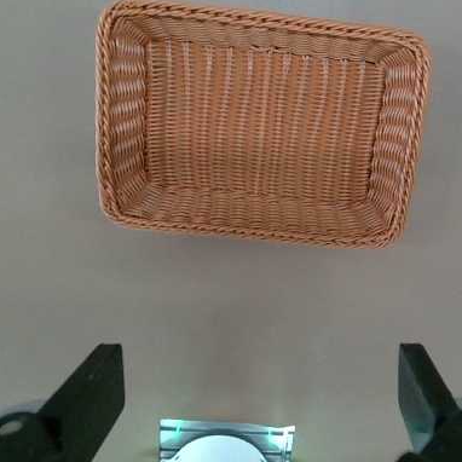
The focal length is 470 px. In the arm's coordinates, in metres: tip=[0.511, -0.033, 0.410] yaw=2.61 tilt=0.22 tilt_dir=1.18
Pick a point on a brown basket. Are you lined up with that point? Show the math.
Brown basket: at (254, 123)
Going straight down, the gripper lands at: (270, 126)
Gap right in the picture ≈ -0.019 m
Gap up in the picture ≈ 0.004 m
Picture right, in the arm's axes = (cos(yaw), sin(yaw)) = (cos(2.61), sin(2.61)) = (-0.862, 0.507)
Picture up, in the arm's axes = (-sin(yaw), cos(yaw)) = (-0.507, -0.862)
Move = gap right · picture right + gap up · picture up = -0.019 · (-0.862, 0.507) + 0.004 · (-0.507, -0.862) = (0.014, -0.013) m
Goal = tip + move = (0.511, -0.033) + (0.014, -0.013) = (0.525, -0.046) m
Length of the move = √(0.014² + (-0.013)²) = 0.019 m
Lined up (within 0.02 m)? 0.019 < 0.02, so yes
